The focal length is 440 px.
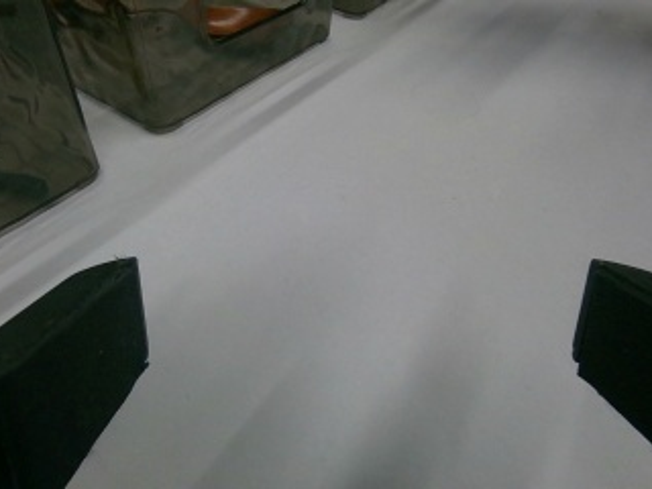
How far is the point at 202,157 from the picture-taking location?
0.206 m

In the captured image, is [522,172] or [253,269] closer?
[253,269]

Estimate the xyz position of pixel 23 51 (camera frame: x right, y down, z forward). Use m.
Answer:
(-0.098, -0.062, 0.141)

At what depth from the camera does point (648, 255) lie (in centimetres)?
19.4

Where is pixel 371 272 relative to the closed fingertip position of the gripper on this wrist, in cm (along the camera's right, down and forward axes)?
(1.0, 0.3, 5.8)

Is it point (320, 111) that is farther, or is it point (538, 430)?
point (320, 111)

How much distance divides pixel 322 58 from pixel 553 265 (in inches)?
7.24

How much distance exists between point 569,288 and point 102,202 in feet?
0.632

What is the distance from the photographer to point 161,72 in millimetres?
195

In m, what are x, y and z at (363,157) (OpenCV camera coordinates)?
(0.018, -0.043, 0.218)

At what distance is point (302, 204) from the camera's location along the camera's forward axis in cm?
19.2

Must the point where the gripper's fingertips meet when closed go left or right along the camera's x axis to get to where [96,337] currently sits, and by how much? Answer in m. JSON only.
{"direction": "left", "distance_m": 0.045}

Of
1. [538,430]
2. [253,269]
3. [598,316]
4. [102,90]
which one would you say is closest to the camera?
[598,316]

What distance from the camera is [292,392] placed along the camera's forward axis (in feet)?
0.451

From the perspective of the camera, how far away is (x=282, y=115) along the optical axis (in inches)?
9.19

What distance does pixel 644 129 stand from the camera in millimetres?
260

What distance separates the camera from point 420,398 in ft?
0.461

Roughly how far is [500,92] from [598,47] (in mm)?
121

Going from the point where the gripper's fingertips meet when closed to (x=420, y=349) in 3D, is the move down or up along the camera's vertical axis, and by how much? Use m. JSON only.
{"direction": "down", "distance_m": 0.028}

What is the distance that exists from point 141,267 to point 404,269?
0.100 m

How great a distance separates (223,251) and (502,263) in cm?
11.3

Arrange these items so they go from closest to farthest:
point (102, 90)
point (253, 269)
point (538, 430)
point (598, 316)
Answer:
point (598, 316) → point (538, 430) → point (253, 269) → point (102, 90)

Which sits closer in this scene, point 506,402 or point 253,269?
point 506,402

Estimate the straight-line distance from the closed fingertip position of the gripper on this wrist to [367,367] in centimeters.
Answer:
4.6

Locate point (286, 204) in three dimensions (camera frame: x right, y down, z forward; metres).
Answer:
(-0.017, -0.017, 0.191)

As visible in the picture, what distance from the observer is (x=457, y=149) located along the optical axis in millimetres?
229

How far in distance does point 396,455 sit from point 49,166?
0.161m
